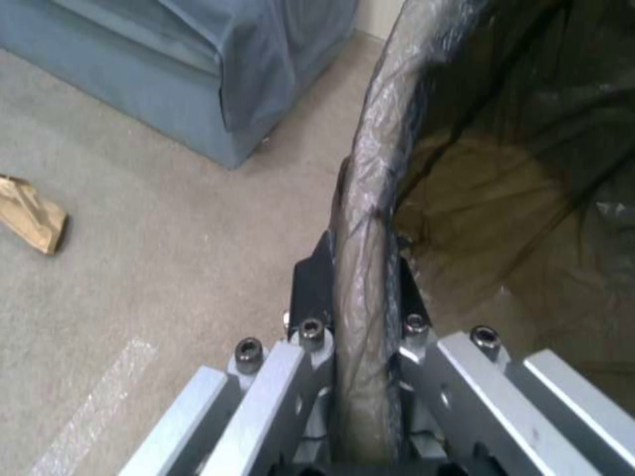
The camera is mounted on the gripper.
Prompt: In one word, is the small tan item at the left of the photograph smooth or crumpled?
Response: Crumpled

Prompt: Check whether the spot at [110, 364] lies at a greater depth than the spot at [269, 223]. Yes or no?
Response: no

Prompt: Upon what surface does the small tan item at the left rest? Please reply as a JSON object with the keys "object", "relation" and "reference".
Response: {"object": "small tan item", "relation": "on", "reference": "floor"}

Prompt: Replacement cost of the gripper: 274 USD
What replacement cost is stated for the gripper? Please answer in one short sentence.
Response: The stated replacement cost of the gripper is 274 USD.

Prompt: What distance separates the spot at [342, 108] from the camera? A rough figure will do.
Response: 935mm

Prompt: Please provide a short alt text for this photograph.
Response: Gripper at a plastic-covered rim

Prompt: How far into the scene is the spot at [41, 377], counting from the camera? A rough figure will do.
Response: 455mm

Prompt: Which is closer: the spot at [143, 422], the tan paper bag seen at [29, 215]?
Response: the spot at [143, 422]

